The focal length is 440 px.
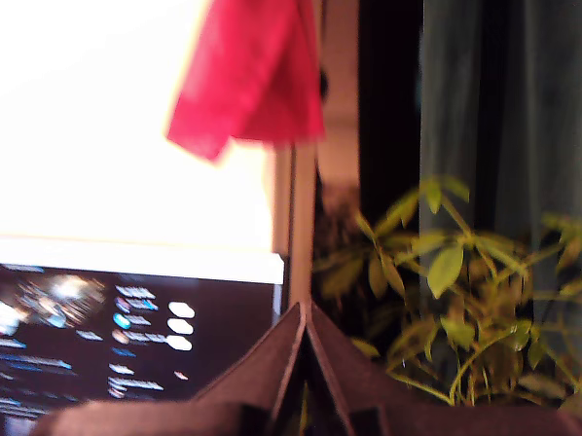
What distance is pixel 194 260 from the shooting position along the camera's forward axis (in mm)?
515

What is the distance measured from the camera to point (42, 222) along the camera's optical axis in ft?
1.882

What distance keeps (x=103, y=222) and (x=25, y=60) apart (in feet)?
0.775

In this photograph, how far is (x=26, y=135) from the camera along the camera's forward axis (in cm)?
58.1

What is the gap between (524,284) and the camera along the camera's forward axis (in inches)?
19.00

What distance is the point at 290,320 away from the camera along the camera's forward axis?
11.5 centimetres

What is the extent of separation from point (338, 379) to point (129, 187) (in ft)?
1.729

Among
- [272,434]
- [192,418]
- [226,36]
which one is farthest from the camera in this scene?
[226,36]

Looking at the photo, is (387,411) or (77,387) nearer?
(387,411)

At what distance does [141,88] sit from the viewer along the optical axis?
1.849ft

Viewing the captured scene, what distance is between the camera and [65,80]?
1.886 ft

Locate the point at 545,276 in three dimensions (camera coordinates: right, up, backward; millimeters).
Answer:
(281, -65, -487)

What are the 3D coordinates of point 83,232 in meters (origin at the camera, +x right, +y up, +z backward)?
(-0.261, -0.018, -0.564)

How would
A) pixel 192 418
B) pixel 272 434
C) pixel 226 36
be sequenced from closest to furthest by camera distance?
pixel 192 418 < pixel 272 434 < pixel 226 36

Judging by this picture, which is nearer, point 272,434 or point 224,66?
point 272,434

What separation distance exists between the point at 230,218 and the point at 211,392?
0.471 meters

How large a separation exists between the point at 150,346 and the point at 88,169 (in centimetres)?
23.8

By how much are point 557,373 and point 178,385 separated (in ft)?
1.287

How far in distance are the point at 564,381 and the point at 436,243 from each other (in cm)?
18.3

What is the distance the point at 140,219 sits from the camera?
55.9 centimetres

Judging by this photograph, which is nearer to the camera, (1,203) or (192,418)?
(192,418)

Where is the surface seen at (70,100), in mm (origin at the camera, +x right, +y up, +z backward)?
(-282, 150, -575)

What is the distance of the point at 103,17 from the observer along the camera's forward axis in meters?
0.569
